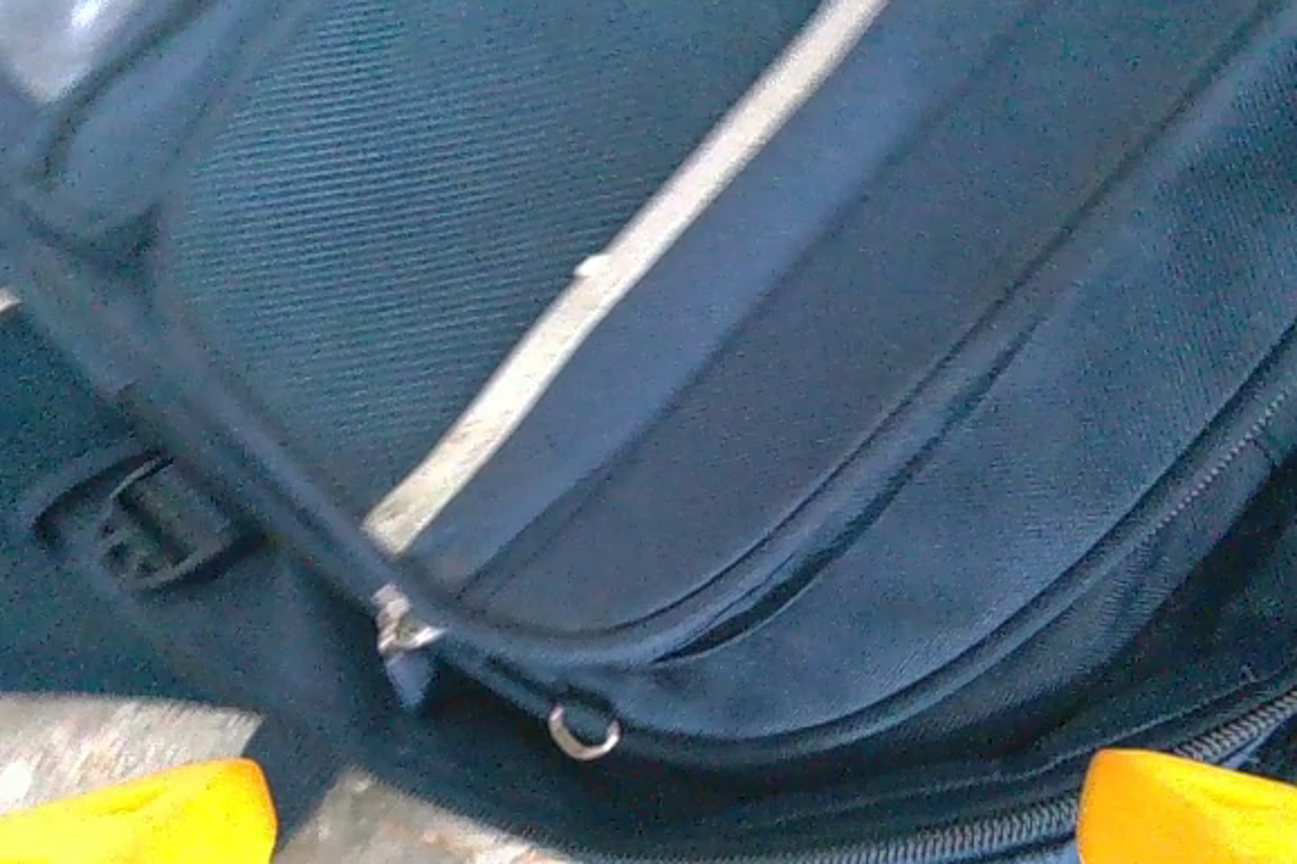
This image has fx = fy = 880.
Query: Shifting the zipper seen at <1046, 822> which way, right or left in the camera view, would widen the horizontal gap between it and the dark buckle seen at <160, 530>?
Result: right
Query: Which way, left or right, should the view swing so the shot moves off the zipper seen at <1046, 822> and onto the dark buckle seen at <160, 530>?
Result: left
